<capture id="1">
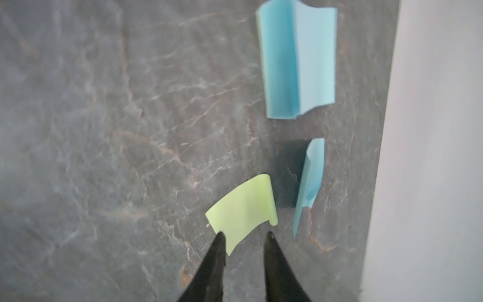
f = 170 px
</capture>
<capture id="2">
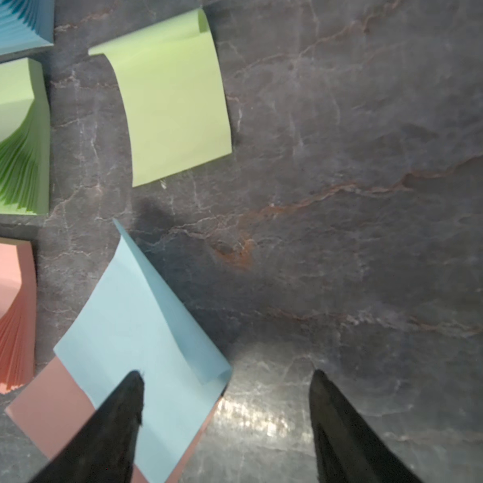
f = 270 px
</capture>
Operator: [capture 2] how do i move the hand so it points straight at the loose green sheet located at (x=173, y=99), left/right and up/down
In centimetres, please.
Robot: Translate 2.4 cm to the left and 8.4 cm up.
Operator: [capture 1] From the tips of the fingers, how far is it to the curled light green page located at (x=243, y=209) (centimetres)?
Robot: 6.5 cm, roughly.
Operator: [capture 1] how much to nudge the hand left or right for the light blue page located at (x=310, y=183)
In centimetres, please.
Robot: Roughly 7.5 cm to the right for the light blue page located at (x=310, y=183).
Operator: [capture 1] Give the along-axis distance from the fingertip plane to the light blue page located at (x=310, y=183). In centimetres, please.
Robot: About 9.2 cm.
